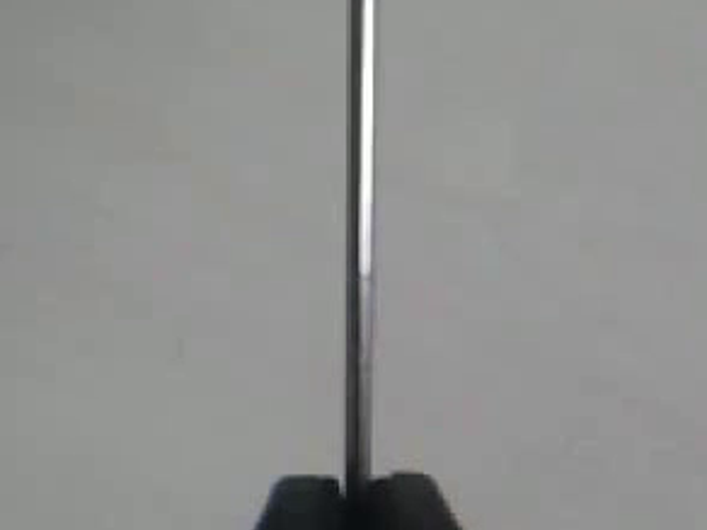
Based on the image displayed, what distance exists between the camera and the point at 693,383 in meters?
0.250

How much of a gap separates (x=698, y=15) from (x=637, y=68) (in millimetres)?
16

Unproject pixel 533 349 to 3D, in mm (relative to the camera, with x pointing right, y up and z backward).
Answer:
(38, -18, -255)

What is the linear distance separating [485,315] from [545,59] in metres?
0.056

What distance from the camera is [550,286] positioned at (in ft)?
0.832

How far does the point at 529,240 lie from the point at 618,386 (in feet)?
0.117

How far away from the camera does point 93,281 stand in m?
0.269

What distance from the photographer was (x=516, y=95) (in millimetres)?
253

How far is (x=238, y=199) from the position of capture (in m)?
0.263

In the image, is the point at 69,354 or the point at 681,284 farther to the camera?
the point at 69,354

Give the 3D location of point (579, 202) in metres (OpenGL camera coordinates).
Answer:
(0.048, 0.013, -0.252)

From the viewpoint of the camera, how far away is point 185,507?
268 millimetres

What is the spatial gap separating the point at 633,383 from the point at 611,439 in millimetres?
13

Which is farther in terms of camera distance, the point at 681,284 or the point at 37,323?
the point at 37,323

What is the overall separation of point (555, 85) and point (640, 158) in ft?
0.076

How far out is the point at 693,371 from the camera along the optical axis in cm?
25.0

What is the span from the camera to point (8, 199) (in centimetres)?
27.1

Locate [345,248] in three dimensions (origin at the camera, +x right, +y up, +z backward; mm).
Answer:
(-2, 4, -260)

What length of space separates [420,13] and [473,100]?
0.022 m

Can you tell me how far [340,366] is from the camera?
0.861 ft
